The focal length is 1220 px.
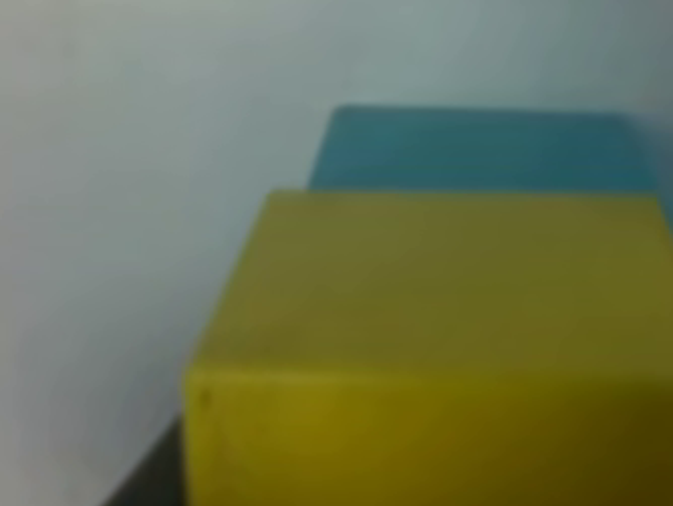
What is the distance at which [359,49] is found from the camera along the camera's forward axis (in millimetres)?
164

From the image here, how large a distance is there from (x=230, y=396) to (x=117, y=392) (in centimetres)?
9.0

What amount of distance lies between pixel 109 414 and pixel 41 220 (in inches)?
1.22

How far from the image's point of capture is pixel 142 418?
0.608ft

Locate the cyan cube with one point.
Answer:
(480, 152)

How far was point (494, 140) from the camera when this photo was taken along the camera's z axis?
0.156 metres

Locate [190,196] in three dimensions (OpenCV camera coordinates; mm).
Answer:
(-20, -8, 173)

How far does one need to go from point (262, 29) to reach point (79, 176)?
0.033m

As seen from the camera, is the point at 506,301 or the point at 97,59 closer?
the point at 506,301

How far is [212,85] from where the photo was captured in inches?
6.57

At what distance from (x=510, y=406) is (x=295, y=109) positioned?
81mm

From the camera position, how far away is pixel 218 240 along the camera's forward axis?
0.175 m

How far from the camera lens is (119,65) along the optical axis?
0.167 m

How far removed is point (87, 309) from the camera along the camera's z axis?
17.9 cm

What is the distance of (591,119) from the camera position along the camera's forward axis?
16.4 centimetres

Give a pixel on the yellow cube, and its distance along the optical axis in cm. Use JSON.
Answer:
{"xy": [460, 406], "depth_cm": 9.6}

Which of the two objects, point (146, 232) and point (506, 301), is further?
point (146, 232)

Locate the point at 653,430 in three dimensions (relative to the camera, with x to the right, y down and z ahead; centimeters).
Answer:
(2.5, 1.4, 9.5)
